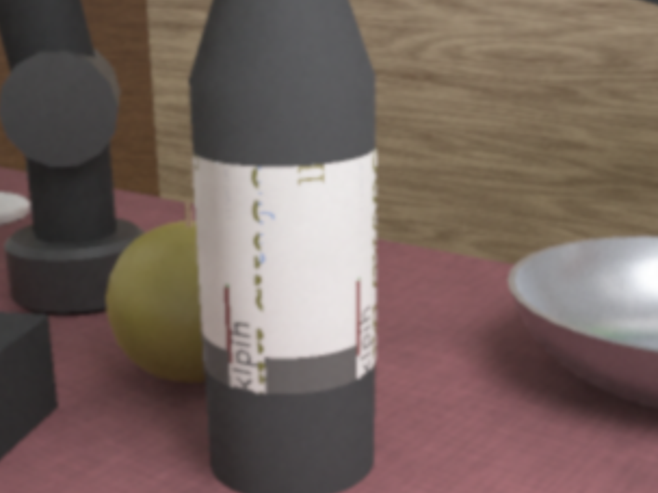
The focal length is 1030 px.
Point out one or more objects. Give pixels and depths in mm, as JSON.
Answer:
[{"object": "bottle", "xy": [284, 167], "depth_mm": 313}]

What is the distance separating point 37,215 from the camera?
52.2 centimetres

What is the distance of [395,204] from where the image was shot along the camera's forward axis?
0.987 m

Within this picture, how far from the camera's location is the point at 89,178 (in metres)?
0.515

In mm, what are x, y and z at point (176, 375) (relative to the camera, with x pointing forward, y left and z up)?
(421, 62, -53)

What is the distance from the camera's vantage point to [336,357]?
336 mm

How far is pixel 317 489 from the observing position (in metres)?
0.346

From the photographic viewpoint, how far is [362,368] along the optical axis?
1.136 ft

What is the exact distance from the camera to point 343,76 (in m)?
0.313

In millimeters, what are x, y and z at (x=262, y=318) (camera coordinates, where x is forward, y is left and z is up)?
(327, 21, -23)

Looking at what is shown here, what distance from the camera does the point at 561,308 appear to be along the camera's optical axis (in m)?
0.470
